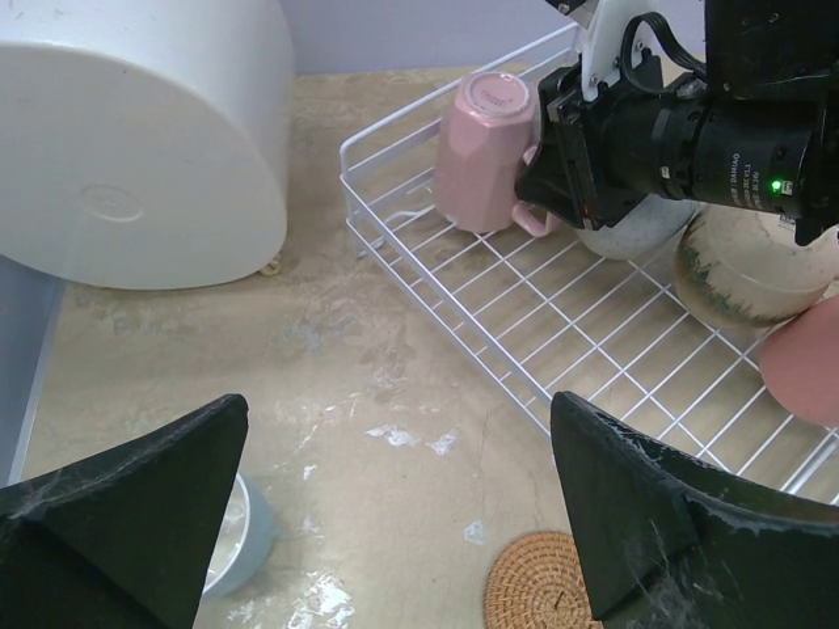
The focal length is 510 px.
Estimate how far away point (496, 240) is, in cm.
49.4
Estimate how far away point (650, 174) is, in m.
0.27
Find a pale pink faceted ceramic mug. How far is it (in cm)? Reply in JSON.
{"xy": [485, 147], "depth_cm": 37.0}
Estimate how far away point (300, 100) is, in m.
0.58
